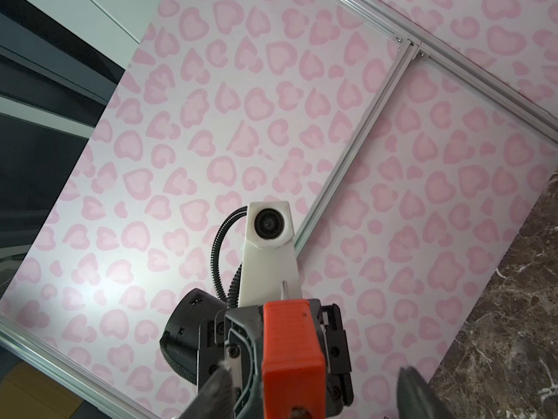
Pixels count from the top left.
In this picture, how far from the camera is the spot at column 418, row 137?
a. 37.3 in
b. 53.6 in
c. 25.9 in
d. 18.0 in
c
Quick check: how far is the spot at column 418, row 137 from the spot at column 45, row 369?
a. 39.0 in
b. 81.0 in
a
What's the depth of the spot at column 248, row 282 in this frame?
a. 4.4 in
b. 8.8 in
b
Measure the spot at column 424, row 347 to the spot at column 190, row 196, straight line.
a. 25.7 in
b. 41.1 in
a
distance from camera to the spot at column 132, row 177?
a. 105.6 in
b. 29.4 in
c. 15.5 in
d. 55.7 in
b
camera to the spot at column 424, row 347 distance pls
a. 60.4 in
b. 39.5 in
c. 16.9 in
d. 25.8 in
d
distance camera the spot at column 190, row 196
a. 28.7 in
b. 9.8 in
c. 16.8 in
a
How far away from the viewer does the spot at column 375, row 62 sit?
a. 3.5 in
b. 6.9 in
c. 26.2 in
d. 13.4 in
c
